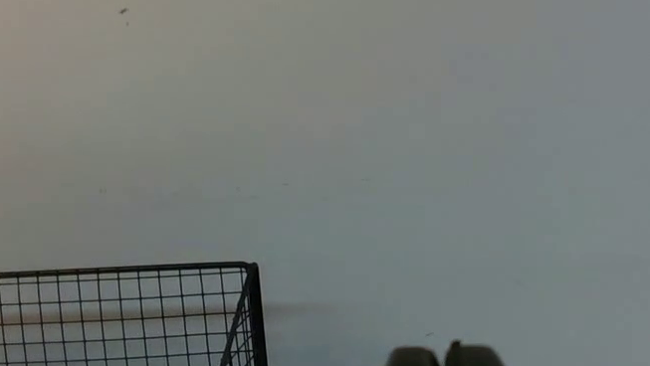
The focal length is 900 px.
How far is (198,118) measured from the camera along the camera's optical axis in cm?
61.5

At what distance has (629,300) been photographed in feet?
1.932

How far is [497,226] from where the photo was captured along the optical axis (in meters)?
0.594

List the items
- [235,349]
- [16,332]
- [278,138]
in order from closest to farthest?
[235,349] → [278,138] → [16,332]

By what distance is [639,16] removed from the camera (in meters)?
0.553

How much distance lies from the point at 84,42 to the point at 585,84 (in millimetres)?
330

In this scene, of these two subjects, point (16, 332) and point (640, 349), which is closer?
point (640, 349)

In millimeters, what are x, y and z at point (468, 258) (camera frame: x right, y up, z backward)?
(96, -51, -602)

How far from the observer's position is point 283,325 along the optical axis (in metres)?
0.635

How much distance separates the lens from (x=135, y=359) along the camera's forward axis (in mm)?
659

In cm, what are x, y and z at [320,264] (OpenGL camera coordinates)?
(-0.3, -5.6, -62.1)

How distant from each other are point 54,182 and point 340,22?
0.747ft

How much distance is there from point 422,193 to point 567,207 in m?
0.097

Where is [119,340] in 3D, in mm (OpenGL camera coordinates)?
(-144, -112, -658)

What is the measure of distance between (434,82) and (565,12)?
3.71 inches

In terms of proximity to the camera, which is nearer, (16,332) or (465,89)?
(465,89)

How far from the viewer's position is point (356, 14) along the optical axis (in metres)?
0.583

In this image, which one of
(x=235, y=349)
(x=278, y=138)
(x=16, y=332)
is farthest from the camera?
(x=16, y=332)

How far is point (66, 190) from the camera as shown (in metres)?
0.641

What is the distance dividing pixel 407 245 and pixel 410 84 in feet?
0.358

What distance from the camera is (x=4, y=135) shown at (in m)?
0.641

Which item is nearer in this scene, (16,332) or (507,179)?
(507,179)

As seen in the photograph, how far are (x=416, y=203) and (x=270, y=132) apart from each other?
0.109 metres
